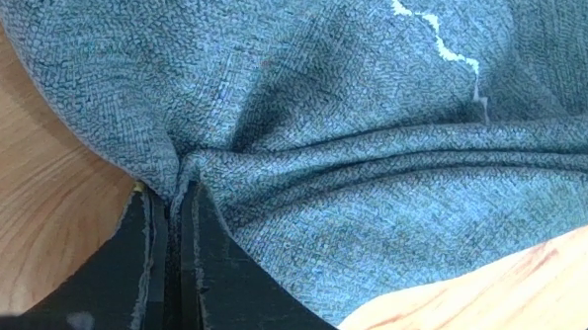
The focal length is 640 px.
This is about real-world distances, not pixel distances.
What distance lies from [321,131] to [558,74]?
0.323 ft

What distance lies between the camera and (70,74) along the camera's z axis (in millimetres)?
117

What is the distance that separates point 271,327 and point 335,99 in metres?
0.094

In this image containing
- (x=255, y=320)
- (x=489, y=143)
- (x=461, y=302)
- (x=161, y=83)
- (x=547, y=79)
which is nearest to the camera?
(x=255, y=320)

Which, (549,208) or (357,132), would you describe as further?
(549,208)

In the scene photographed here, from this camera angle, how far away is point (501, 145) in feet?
0.640

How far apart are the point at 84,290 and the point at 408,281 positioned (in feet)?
0.388

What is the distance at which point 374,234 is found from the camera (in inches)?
6.72

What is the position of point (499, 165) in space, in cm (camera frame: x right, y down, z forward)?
(5.7, 0.0, 19.4)

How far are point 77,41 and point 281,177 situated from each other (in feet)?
0.202

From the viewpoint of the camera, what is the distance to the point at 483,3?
186 millimetres

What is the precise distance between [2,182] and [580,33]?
0.182 meters

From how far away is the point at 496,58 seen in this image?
7.79 inches

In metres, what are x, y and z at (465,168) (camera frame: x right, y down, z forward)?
(0.045, 0.001, 0.185)

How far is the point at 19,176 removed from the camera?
0.130 meters

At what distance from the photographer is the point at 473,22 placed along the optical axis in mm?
185

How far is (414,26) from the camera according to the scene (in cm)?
17.1

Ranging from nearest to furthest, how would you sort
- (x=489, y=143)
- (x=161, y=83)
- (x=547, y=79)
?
(x=161, y=83), (x=489, y=143), (x=547, y=79)

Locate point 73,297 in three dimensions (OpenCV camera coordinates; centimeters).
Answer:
(-2.8, 1.7, 8.0)

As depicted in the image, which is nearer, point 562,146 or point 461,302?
point 562,146

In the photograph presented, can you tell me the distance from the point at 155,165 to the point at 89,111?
19 millimetres

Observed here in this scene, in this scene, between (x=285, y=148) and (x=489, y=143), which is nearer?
(x=285, y=148)

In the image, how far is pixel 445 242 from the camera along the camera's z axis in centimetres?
18.7
